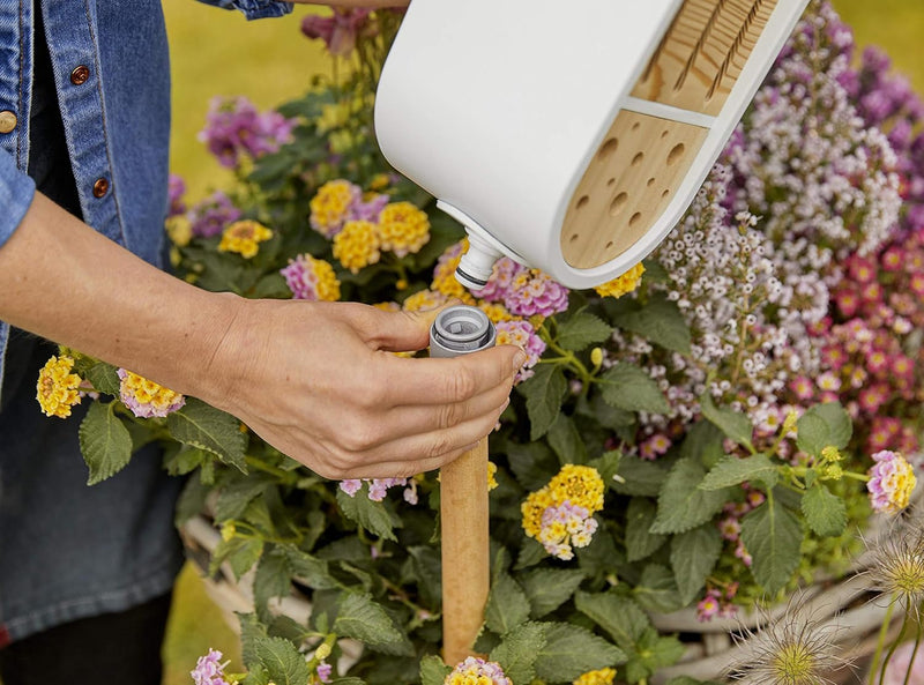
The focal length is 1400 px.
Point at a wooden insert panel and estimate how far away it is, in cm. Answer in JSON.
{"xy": [627, 186], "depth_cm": 73.3}
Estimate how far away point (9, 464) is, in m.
1.11
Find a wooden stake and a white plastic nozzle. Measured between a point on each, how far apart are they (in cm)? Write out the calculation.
Wooden stake: pixel (463, 551), depth ≈ 84.8 cm
White plastic nozzle: pixel (476, 263), depth ≈ 78.7 cm
Difference in the image plane ≈ 17.0 cm
Depth difference = 84.8 - 78.7 = 6.1 cm
Total distance = √(difference in the image plane² + depth difference²) = √(17.0² + 6.1²) = 18.1 cm
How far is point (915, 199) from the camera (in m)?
1.25
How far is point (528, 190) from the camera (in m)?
0.70
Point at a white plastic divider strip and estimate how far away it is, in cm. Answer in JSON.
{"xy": [668, 112], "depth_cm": 70.8}
